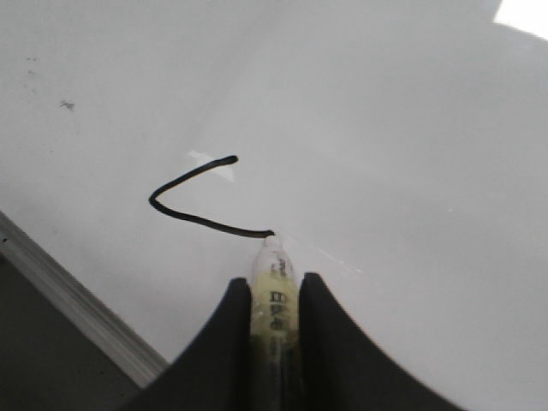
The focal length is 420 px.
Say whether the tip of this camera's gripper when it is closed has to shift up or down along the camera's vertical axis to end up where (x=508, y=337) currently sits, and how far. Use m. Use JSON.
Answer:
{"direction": "down", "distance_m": 0.020}

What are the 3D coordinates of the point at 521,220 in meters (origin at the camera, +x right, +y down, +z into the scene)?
(0.093, 0.009, 0.161)

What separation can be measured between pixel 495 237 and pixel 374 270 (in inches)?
1.87

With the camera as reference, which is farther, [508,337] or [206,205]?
[206,205]

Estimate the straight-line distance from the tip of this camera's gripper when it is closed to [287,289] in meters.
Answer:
0.011

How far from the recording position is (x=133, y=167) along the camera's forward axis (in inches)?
8.40

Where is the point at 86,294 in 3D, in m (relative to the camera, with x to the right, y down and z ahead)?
(-0.099, 0.051, 0.218)

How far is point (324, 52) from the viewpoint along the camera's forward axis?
192mm

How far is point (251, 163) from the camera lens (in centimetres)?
19.7

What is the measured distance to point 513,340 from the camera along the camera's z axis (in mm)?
154

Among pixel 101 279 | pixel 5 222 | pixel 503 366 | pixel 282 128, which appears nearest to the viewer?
pixel 503 366

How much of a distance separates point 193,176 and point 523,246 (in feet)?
0.472

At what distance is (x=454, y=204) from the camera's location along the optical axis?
0.169 meters

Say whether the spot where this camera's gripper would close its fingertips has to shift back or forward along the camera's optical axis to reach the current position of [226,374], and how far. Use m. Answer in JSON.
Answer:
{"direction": "back", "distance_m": 0.047}

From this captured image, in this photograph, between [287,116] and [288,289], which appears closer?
[288,289]

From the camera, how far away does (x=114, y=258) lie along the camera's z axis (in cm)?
21.6

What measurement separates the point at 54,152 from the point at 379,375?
8.65 inches

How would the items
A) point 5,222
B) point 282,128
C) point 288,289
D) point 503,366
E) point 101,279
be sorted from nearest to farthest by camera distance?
point 288,289, point 503,366, point 282,128, point 101,279, point 5,222

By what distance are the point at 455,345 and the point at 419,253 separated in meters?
0.037

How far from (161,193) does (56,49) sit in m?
0.107

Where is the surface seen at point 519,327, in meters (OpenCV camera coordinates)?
(0.088, 0.048, 0.155)

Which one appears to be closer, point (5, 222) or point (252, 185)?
point (252, 185)

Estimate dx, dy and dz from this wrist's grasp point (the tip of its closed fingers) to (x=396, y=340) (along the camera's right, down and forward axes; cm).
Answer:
(4.6, 2.5, 5.0)

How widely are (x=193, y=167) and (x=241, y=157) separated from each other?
2.5cm

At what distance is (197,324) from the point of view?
19.8cm

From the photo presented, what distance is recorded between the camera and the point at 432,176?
0.566ft

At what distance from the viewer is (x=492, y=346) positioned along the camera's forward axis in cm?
15.6
